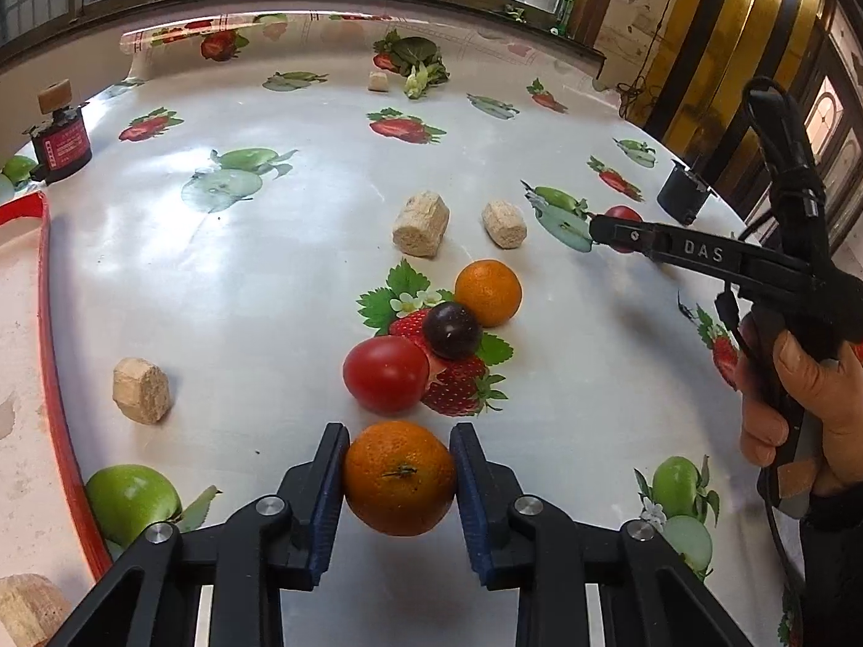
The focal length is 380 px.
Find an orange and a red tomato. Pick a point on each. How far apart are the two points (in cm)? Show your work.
Orange: at (398, 472), depth ≈ 10.0 cm
Red tomato: at (387, 369), depth ≈ 14.3 cm
Difference in the image plane ≈ 2.5 cm
Depth difference = 14.3 - 10.0 = 4.3 cm
Distance = √(difference in the image plane² + depth difference²) = √(2.5² + 4.3²) = 5.0 cm
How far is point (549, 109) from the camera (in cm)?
50.6
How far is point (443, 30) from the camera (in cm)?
44.1
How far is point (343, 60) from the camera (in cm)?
45.3
